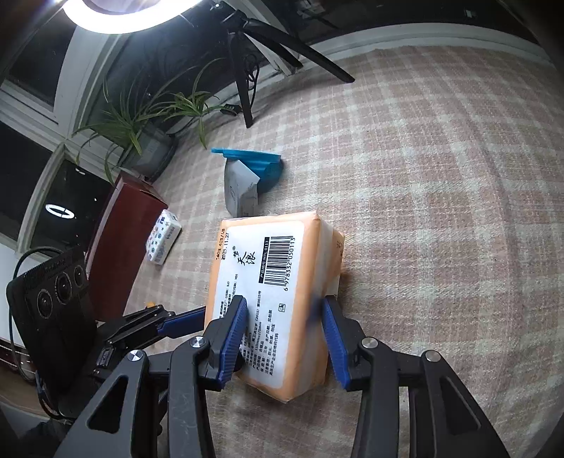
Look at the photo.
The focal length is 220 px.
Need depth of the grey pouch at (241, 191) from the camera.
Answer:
The depth is 18.8 cm.
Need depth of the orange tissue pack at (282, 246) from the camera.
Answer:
The depth is 11.9 cm.
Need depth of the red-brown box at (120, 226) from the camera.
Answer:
The depth is 31.0 cm.
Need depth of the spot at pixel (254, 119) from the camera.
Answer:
The depth is 30.2 cm.
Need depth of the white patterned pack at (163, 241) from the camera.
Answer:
The depth is 28.8 cm.
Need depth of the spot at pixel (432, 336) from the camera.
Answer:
The depth is 10.8 cm.
